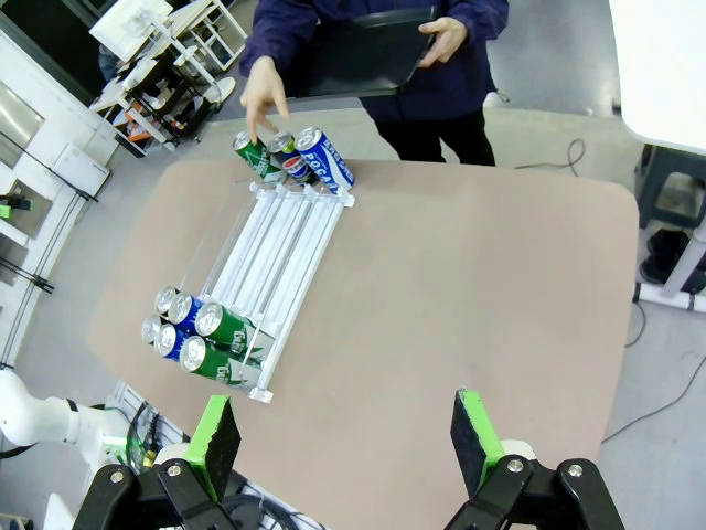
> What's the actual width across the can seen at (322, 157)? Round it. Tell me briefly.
Close to 5 cm.
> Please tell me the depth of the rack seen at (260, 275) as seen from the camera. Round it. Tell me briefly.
72 cm, roughly.
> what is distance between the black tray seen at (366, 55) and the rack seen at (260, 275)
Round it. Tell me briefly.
That's roughly 43 cm.
